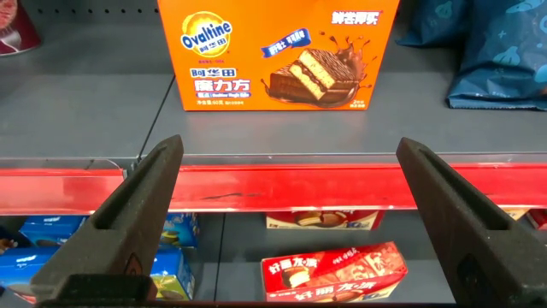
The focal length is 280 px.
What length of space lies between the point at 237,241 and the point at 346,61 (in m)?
0.489

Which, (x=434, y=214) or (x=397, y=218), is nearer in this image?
(x=434, y=214)

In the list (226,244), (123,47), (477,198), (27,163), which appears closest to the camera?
(477,198)

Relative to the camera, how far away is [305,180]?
0.262m

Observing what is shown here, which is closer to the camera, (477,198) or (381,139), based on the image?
(477,198)

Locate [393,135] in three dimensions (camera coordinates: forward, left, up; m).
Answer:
(0.283, -0.123, 0.019)

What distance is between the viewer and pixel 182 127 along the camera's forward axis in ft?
0.940

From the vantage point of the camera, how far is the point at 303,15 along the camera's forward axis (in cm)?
25.1

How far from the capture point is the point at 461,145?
273 millimetres

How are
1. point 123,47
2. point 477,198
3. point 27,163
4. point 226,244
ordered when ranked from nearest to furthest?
point 477,198
point 27,163
point 123,47
point 226,244

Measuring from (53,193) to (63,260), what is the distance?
249mm

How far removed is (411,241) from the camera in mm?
634

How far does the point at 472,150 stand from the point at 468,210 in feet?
0.747

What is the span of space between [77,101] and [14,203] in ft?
0.403

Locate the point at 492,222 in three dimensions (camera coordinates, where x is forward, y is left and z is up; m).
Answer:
(0.082, -0.065, -0.020)

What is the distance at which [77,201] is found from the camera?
0.265m

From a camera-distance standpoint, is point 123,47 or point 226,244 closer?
point 123,47

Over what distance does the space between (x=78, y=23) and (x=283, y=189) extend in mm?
484

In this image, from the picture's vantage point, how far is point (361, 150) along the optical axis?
26.8 centimetres

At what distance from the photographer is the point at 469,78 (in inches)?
12.17

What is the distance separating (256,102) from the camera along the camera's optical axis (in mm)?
307

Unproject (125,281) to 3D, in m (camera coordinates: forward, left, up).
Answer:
(0.060, 0.032, -0.028)

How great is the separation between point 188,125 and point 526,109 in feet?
1.237
